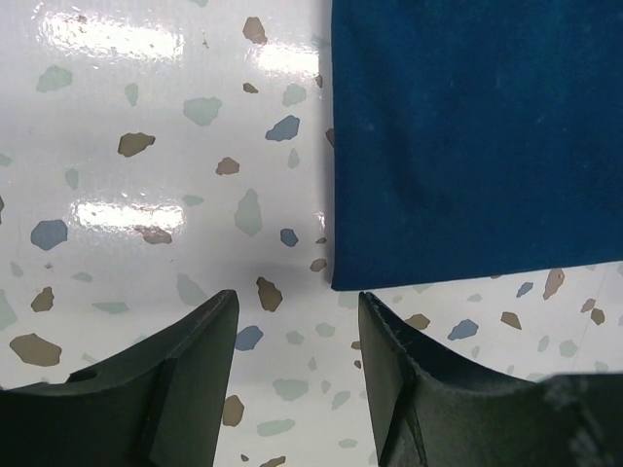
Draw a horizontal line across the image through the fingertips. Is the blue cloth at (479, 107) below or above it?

Above.

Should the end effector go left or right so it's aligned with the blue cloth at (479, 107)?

Right.

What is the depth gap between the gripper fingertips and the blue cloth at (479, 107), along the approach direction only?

7.4cm.

